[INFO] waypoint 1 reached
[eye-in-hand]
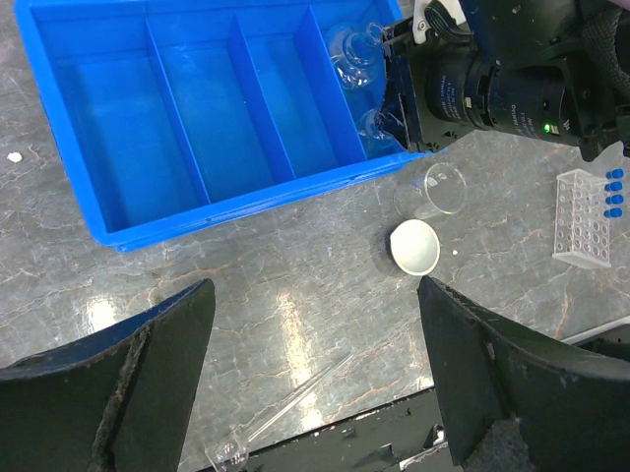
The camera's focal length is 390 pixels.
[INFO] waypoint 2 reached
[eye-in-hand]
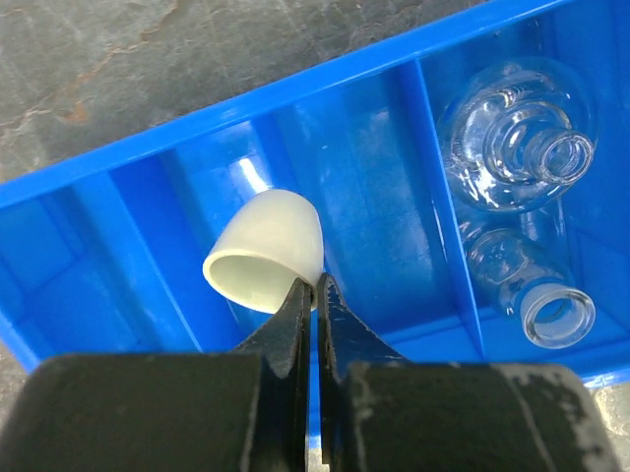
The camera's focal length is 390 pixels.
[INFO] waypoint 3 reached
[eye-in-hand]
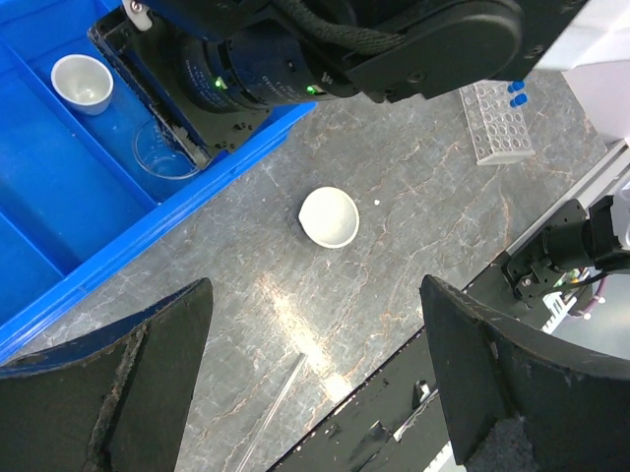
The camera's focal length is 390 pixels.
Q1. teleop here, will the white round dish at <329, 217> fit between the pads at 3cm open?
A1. no

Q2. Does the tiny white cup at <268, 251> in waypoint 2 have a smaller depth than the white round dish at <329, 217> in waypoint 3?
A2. yes

